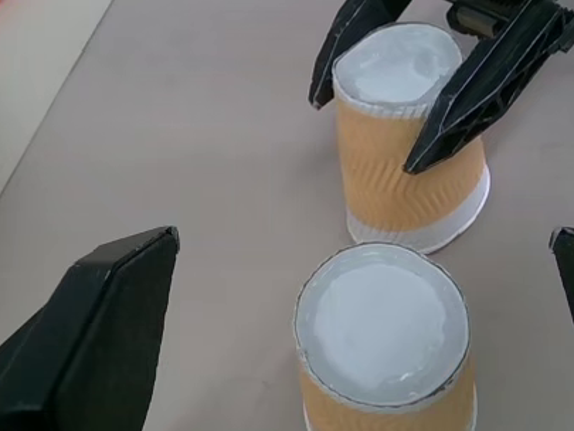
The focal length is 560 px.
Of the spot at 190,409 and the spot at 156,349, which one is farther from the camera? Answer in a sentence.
It's the spot at 190,409.
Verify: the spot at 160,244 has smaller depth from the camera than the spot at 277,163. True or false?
True.
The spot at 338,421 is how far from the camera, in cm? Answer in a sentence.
The camera is 17.6 centimetres from the spot at 338,421.
